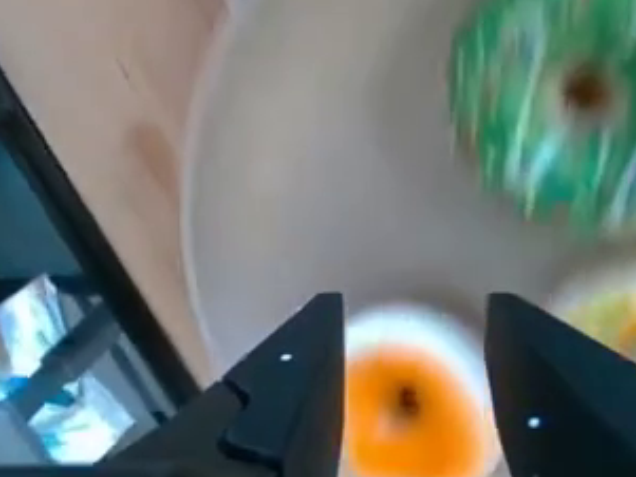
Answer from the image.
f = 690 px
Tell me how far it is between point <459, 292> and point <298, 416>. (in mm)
About 85 mm, straight-line.
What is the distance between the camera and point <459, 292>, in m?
I'd say 0.146 m.
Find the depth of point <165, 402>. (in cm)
25.3 cm from the camera.
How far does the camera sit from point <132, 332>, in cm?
Point <132, 332> sits about 24.6 cm away.
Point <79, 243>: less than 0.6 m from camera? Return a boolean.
true
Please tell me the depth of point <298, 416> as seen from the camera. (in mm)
That's 68 mm.
